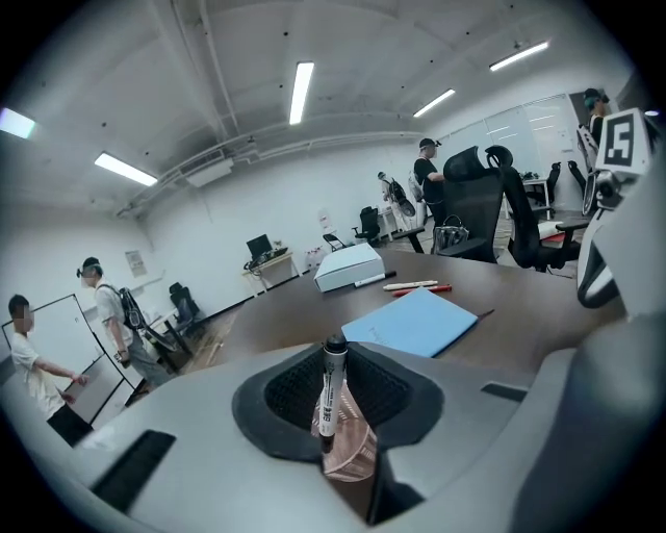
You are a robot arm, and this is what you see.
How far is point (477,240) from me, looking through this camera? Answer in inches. 21.2 in
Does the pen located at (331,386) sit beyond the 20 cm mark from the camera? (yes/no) no
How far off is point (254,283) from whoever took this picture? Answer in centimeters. 282.3 cm
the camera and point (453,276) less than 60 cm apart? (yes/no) yes
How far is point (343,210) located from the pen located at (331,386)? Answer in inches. 154.3 in
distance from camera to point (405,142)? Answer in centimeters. 393.2 cm
